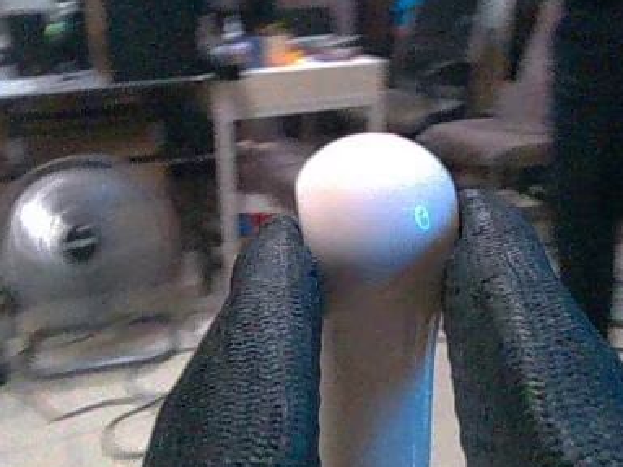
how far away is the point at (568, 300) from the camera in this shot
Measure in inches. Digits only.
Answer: 2.8
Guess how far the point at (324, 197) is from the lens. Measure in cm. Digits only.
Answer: 9.3
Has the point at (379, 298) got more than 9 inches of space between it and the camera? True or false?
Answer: false
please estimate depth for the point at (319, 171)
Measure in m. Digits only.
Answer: 0.095
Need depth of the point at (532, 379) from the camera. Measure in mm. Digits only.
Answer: 63
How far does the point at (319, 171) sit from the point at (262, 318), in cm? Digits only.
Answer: 3.1
